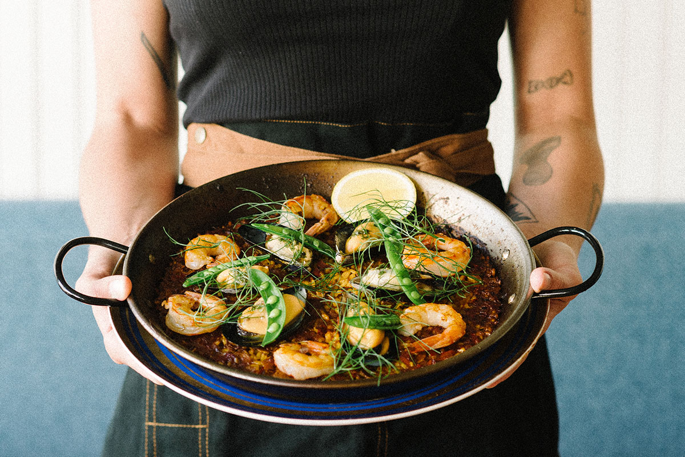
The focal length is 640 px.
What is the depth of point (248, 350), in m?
0.406
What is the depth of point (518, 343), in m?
0.389
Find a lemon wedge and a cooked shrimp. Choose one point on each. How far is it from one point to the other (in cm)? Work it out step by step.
Lemon wedge: at (374, 194), depth ≈ 51.6 cm
Cooked shrimp: at (436, 255), depth ≈ 46.3 cm
Gap across the image ≈ 6.3 cm
Depth gap = 51.6 − 46.3 = 5.3 cm
Total distance = √(gap across the image² + depth gap²) = √(6.3² + 5.3²) = 8.2 cm
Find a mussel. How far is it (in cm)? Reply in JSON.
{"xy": [258, 319], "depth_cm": 41.4}
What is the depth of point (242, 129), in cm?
57.1
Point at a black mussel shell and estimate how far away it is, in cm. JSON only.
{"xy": [258, 337], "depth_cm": 40.8}
